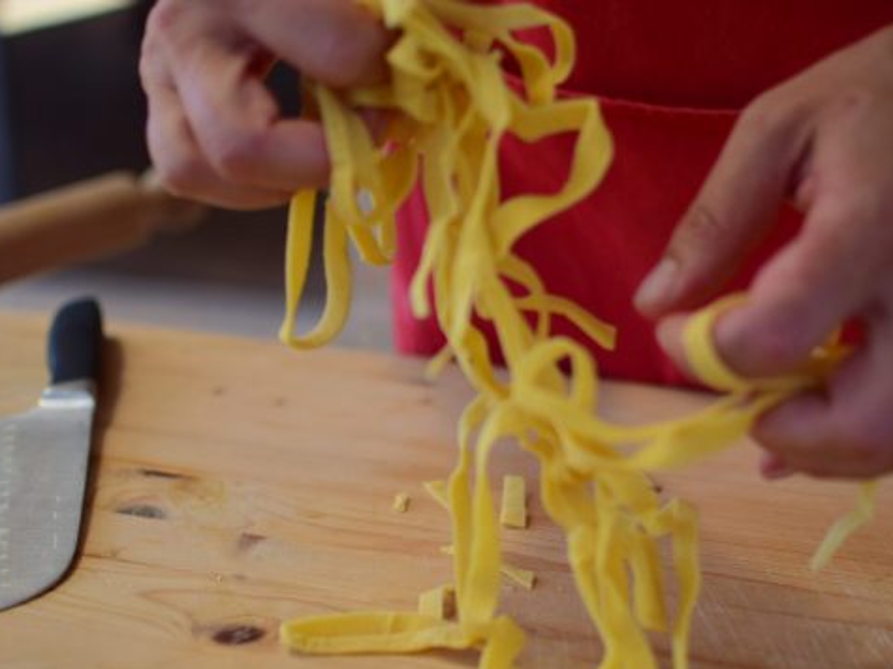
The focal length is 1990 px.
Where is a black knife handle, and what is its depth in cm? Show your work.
Position in the image: (76, 341)
Endpoints: (66, 380), (85, 297)
Size in pixels = sqrt((85 - 66)**2 + (380 - 297)**2) = 85 px
True size ~ 5.5 cm
Depth = focal length * true size / size in pixels = 1990 * 5.5 / 85 = 128.8 cm
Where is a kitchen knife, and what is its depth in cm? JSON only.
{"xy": [32, 476], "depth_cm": 115.2}
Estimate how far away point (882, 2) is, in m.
1.173
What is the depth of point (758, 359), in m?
0.863
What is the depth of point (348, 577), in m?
1.073
